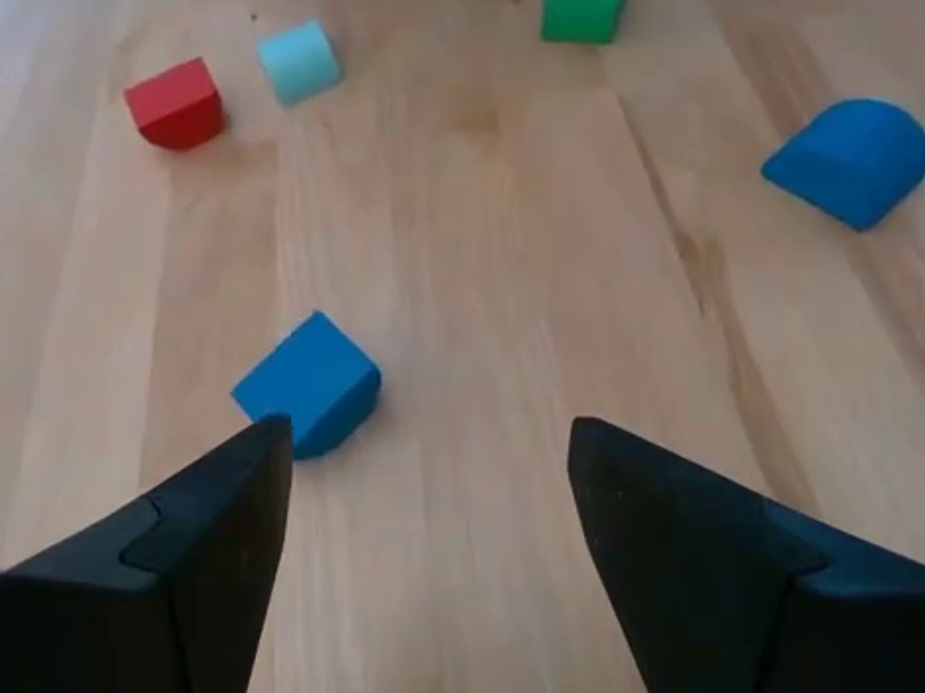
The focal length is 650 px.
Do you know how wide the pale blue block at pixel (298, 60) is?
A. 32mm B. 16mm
A
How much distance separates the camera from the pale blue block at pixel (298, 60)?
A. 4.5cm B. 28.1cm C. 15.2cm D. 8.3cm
B
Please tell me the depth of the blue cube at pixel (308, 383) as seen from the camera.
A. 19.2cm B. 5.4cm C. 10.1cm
A
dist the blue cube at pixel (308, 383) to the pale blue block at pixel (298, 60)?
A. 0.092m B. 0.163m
B
